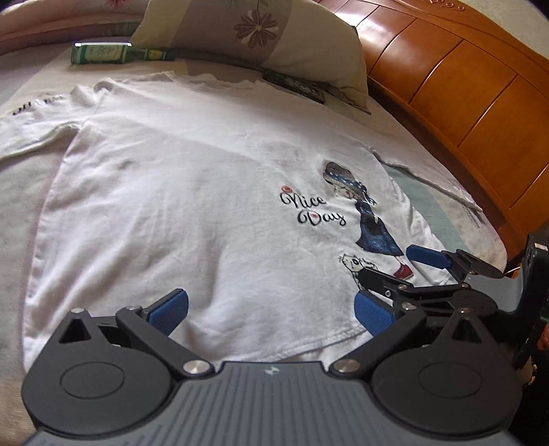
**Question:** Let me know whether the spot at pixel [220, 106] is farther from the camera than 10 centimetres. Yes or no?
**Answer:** Yes.

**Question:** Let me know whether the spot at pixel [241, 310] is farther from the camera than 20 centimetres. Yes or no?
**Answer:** No.

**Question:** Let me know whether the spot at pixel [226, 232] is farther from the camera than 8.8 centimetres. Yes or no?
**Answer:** Yes.

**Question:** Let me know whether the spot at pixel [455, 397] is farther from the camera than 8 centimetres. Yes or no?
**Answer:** No.

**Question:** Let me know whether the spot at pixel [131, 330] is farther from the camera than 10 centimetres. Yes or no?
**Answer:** No.

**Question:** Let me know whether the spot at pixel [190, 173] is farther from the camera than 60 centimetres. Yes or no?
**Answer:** No.

